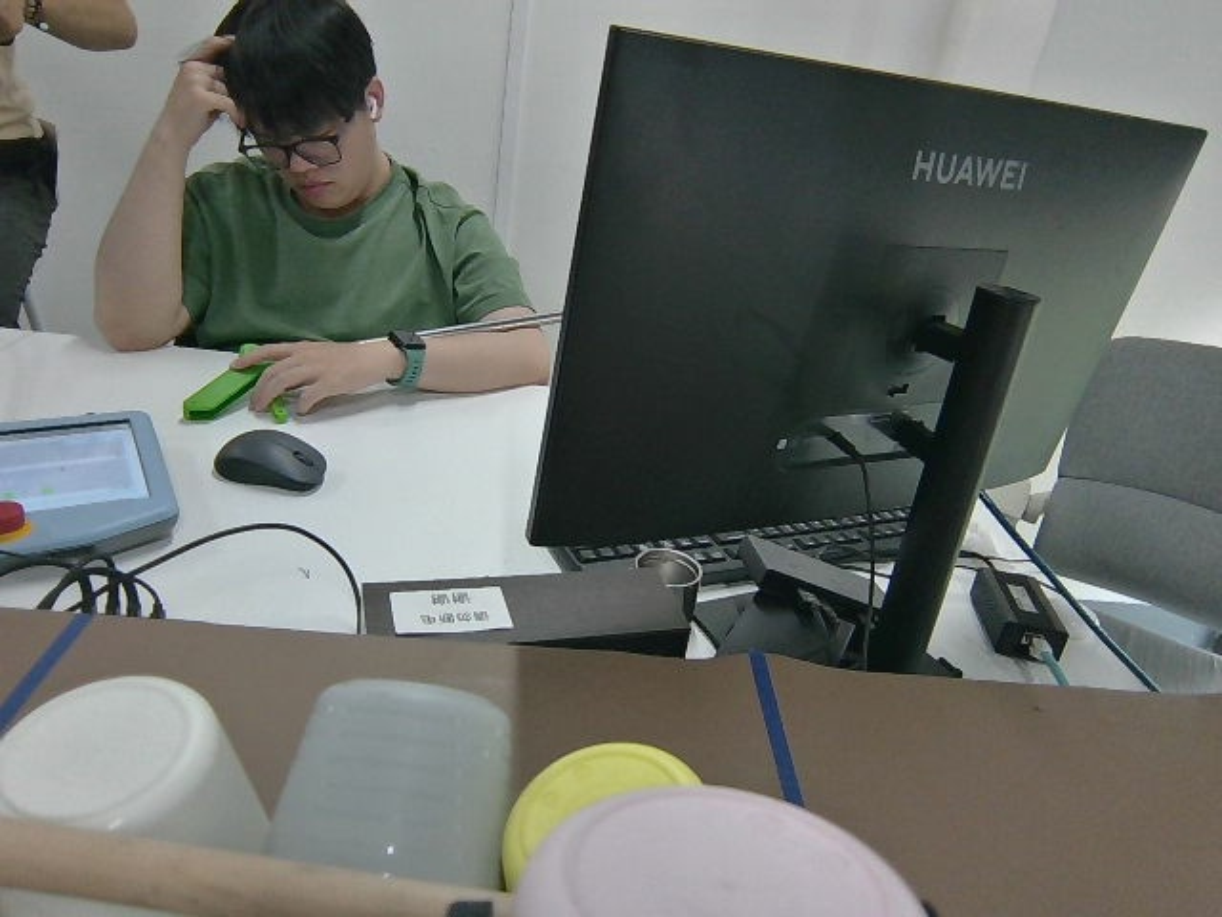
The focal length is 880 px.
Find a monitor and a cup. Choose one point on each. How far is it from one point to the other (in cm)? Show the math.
Monitor: pixel (787, 211), depth ~ 52.2 cm
Cup: pixel (680, 572), depth ~ 73.6 cm
Offset in the image plane ~ 24.6 cm
Depth offset = 73.6 - 52.2 = 21.4 cm
Total distance = sqrt(offset in the image plane**2 + depth offset**2) = sqrt(24.6**2 + 21.4**2) = 32.6 cm
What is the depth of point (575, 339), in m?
0.511
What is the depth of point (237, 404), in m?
1.009
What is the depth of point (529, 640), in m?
0.600
